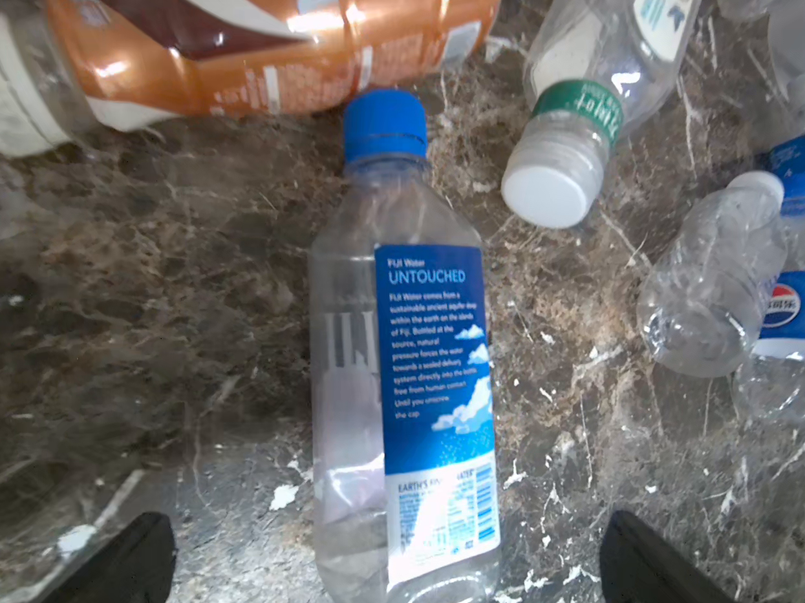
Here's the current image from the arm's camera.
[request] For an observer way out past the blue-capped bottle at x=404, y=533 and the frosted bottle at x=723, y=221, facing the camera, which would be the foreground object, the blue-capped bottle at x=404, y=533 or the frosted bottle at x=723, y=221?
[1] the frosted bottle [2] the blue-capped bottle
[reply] 1
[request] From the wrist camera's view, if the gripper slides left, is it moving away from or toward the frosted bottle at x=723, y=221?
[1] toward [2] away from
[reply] 2
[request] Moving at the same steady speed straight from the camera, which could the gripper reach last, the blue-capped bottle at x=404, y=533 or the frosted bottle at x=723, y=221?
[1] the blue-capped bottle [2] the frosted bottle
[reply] 2
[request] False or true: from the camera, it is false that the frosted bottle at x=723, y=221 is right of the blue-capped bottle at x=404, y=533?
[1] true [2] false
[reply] 2
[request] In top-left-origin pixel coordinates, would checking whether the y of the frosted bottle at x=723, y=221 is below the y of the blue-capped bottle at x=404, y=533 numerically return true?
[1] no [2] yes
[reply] 2
